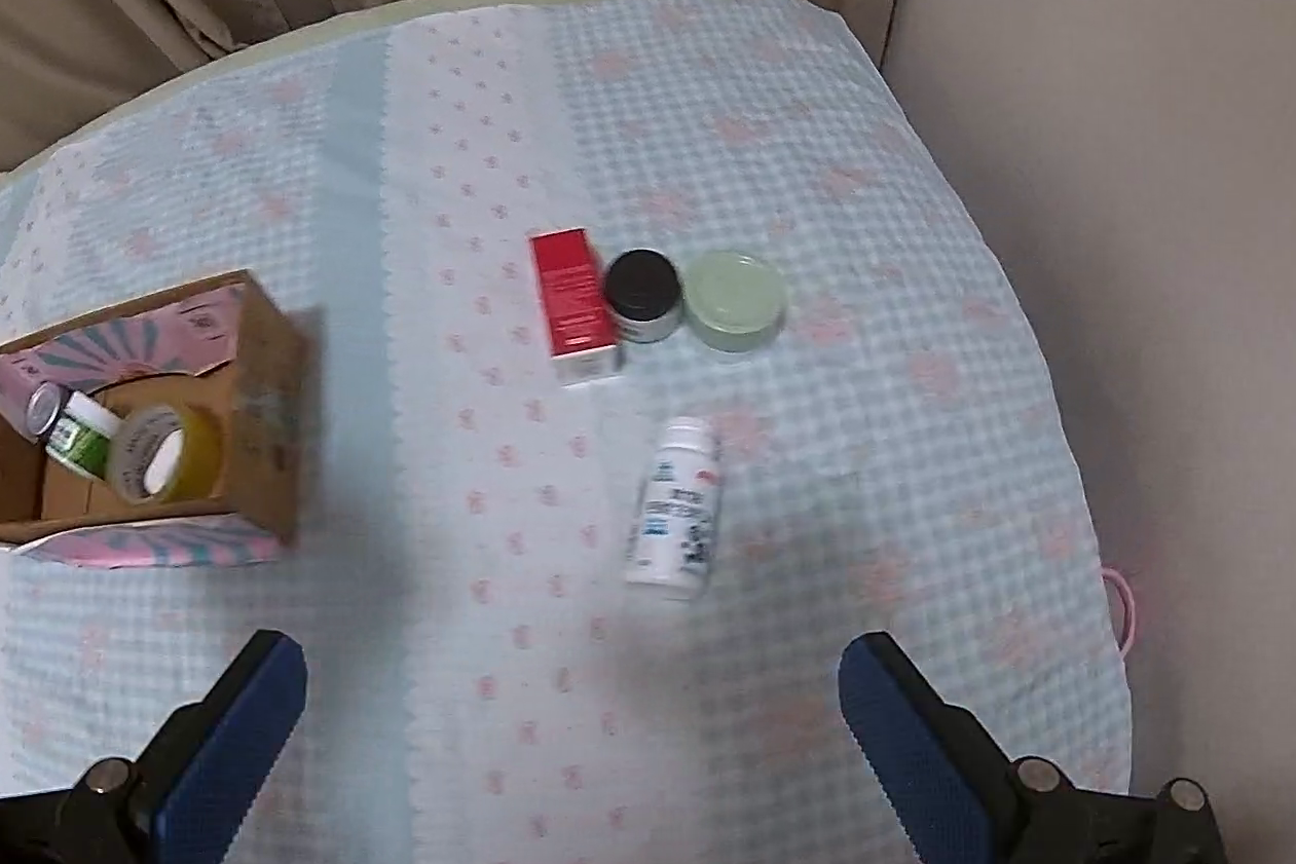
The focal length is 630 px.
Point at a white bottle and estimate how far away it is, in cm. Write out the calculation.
Pixel: (672, 537)
Edge pixels: (641, 497), (717, 516)
Apparent size = sqrt((717 - 641)^2 + (516 - 497)^2) = 78 px
Actual size ≈ 4.6 cm
Depth = focal length * actual size / apparent size = 630 * 4.6 / 78 = 37.2 cm
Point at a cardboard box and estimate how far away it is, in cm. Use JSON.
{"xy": [210, 343], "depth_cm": 42.5}
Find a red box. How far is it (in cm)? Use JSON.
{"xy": [564, 259], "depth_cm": 42.5}
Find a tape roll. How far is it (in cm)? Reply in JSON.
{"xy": [164, 449], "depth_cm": 42.6}
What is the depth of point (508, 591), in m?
0.389
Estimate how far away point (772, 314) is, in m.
0.398
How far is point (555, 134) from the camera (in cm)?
51.5
